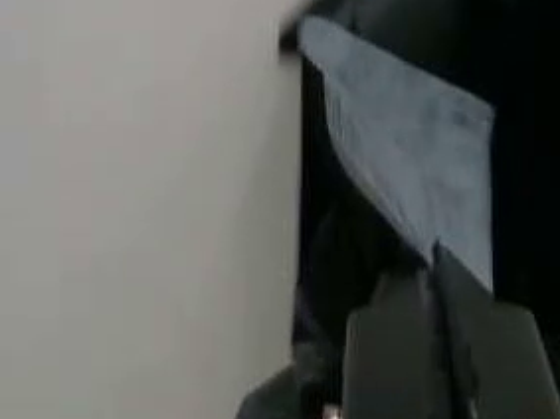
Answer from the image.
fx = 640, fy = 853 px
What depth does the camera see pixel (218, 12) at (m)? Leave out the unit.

0.453

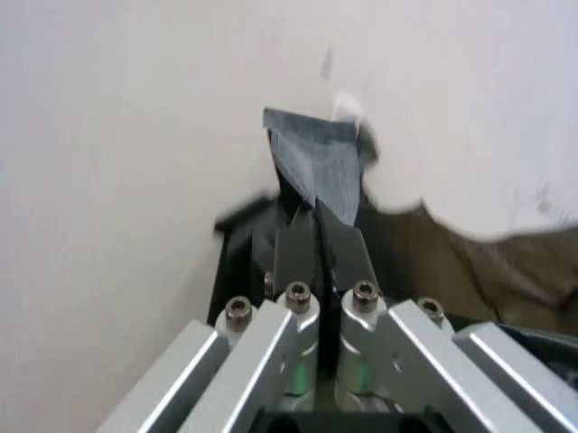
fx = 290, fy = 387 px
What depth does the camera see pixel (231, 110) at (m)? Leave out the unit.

0.391

